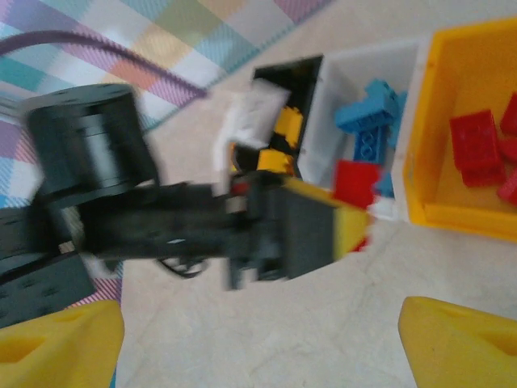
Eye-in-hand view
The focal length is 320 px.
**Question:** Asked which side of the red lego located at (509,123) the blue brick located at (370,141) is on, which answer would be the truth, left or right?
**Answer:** Left.

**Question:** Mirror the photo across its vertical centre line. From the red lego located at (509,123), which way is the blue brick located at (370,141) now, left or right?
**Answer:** Right.

